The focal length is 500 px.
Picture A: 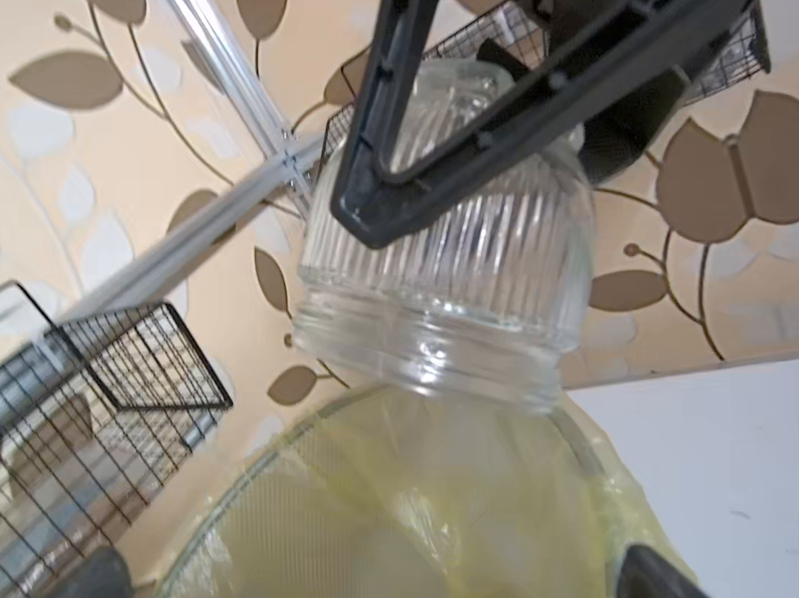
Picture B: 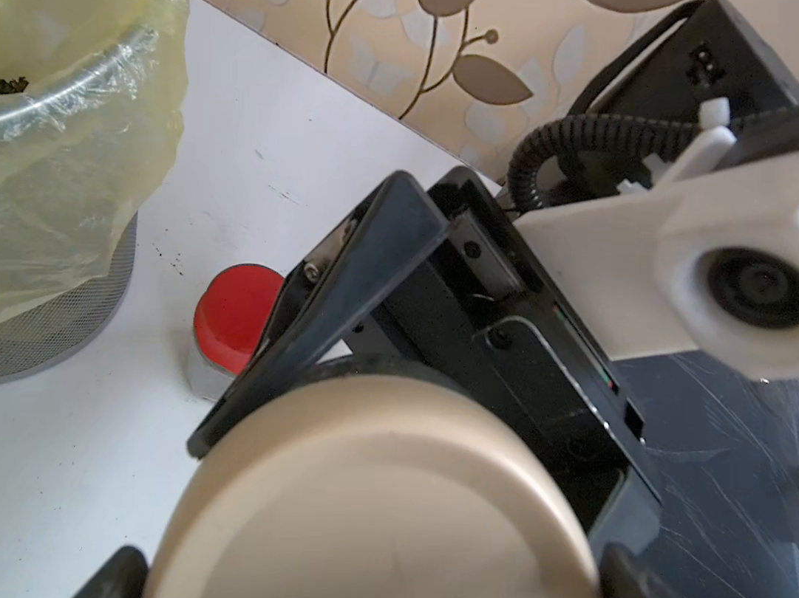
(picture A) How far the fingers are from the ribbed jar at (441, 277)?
63 millimeters.
